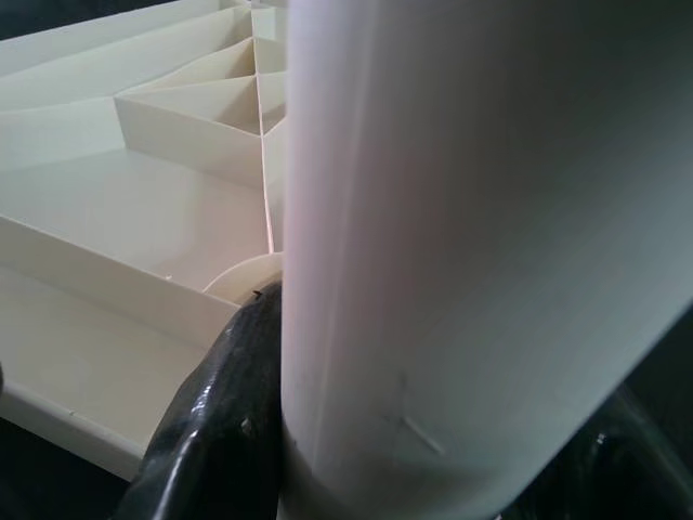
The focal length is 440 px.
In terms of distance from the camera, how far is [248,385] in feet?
0.19

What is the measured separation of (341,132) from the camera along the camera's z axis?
0.168 feet

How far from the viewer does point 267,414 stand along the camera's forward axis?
58mm

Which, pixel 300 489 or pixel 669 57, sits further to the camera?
pixel 300 489

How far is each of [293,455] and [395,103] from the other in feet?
0.16

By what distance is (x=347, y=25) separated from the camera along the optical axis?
46mm

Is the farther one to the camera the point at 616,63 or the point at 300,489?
the point at 300,489

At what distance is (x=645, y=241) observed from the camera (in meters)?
0.05

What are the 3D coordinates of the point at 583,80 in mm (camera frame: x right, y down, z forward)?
(23, -17, 41)

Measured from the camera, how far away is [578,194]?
47 millimetres

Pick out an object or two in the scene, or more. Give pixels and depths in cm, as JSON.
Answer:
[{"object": "leg", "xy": [455, 217], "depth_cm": 5.0}]

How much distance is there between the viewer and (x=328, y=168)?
5.4 centimetres

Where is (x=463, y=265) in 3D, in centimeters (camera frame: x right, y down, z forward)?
(1.4, 0.1, 5.2)

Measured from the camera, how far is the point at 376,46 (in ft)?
0.15
